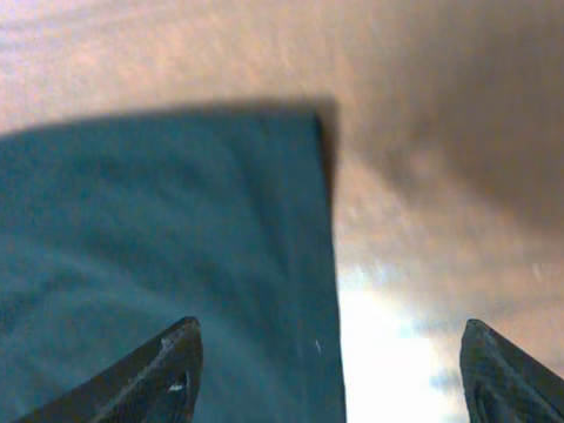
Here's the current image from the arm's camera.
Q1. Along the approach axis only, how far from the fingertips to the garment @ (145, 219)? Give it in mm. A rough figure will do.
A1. 115 mm

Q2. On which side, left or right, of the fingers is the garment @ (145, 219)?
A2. left

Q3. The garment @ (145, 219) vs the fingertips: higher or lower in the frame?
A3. higher

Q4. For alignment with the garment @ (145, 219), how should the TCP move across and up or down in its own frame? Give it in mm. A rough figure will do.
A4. 103 mm to the left, 20 mm down

